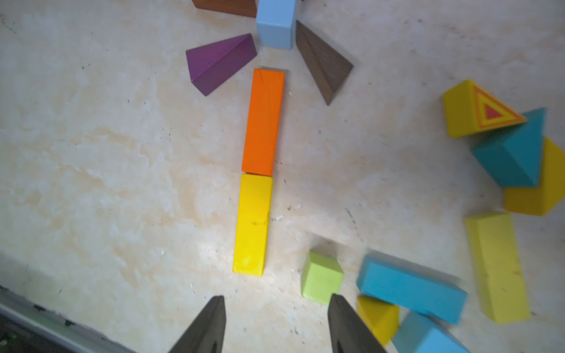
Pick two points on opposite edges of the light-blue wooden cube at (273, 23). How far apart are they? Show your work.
Physical size ~ 3.3 cm
Opposite edges: (256, 23), (295, 25)
Size in pixels = sqrt((295 - 256)**2 + (25 - 23)**2) = 39 px
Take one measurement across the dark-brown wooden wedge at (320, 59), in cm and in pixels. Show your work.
Physical size ~ 2.8 cm
Opposite edges: (307, 66), (336, 51)
Size in pixels = sqrt((336 - 307)**2 + (66 - 51)**2) = 33 px
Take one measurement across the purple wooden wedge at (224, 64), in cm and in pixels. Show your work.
Physical size ~ 6.4 cm
Opposite edges: (189, 75), (256, 56)
Size in pixels = sqrt((256 - 189)**2 + (75 - 56)**2) = 70 px
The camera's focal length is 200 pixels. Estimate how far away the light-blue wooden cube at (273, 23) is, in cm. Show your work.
Depth = focal length * physical size / size in pixels = 200 * 3.3 / 39 = 16.9 cm
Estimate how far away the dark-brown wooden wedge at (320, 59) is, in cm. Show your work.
Depth = focal length * physical size / size in pixels = 200 * 2.8 / 33 = 17.0 cm
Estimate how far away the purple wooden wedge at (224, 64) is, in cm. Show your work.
Depth = focal length * physical size / size in pixels = 200 * 6.4 / 70 = 18.3 cm
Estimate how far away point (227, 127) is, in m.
0.198
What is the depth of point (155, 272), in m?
0.211
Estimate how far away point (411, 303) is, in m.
0.180
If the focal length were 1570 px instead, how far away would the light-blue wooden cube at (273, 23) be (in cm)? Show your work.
Depth = focal length * physical size / size in pixels = 1570 * 3.3 / 39 = 132.8 cm
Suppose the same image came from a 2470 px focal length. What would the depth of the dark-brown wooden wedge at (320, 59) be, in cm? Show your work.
Depth = focal length * physical size / size in pixels = 2470 * 2.8 / 33 = 209.6 cm
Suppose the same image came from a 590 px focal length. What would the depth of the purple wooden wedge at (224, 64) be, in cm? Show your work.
Depth = focal length * physical size / size in pixels = 590 * 6.4 / 70 = 53.9 cm
